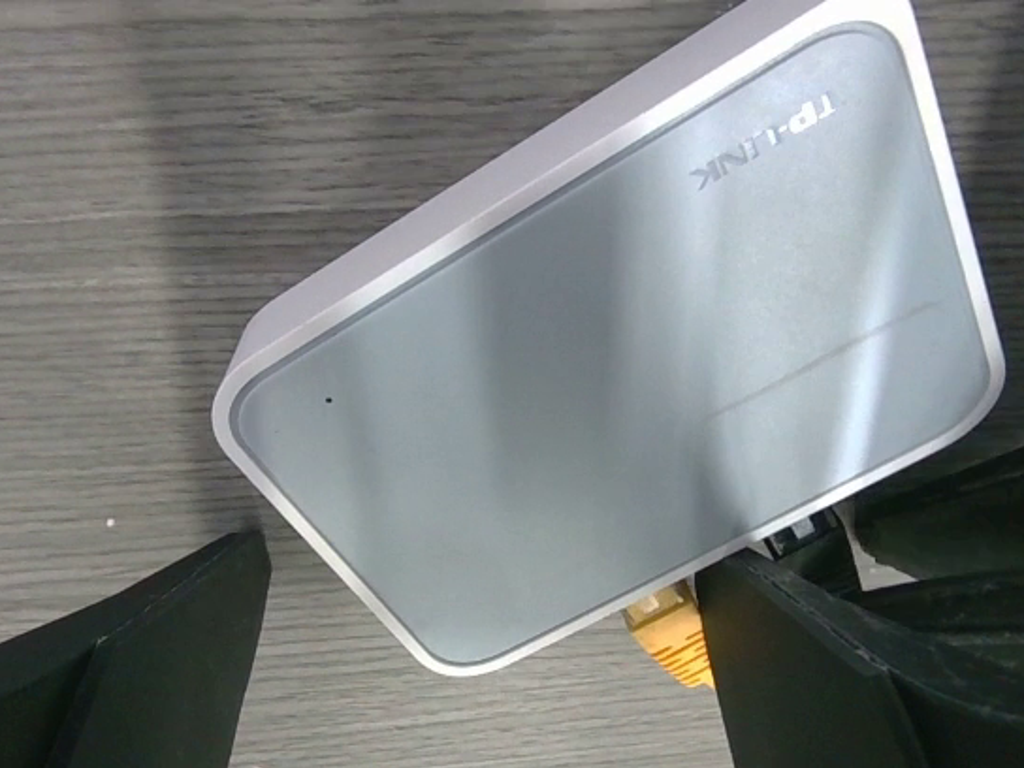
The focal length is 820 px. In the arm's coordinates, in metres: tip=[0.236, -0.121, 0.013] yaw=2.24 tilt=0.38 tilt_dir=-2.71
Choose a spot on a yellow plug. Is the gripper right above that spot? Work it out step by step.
Yellow plug: at (671, 631)
Where the gripper would land: (475, 553)
Offset right in the image ≈ 0.036 m
Offset up in the image ≈ -0.013 m
Image right, in the arm's axes = (cos(yaw), sin(yaw)) = (cos(2.24), sin(2.24)) = (-0.620, 0.784)
Image up, in the arm's axes = (-sin(yaw), cos(yaw)) = (-0.784, -0.620)
Move = offset right × image right + offset up × image up = 0.036 × (-0.620, 0.784) + (-0.013) × (-0.784, -0.620) = (-0.012, 0.036) m
Target = tip + move = (0.236, -0.121) + (-0.012, 0.036) = (0.224, -0.085) m
Length of the move = √((-0.012)² + 0.036²) = 0.038 m
Lined up (within 0.02 m)? 0.038 ≥ 0.02, so no
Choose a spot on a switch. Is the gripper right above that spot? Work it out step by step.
Switch: at (601, 377)
Where the gripper would land: (475, 553)
Offset right in the image ≈ 0.016 m
Offset up in the image ≈ 0.043 m
Image right, in the arm's axes = (cos(yaw), sin(yaw)) = (cos(2.24), sin(2.24)) = (-0.620, 0.784)
Image up, in the arm's axes = (-sin(yaw), cos(yaw)) = (-0.784, -0.620)
Move = offset right × image right + offset up × image up = 0.016 × (-0.620, 0.784) + 0.043 × (-0.784, -0.620) = (-0.044, -0.014) m
Target = tip + move = (0.236, -0.121) + (-0.044, -0.014) = (0.192, -0.135) m
Length of the move = √((-0.044)² + (-0.014)²) = 0.046 m
Lined up (within 0.02 m)? 0.046 ≥ 0.02, so no
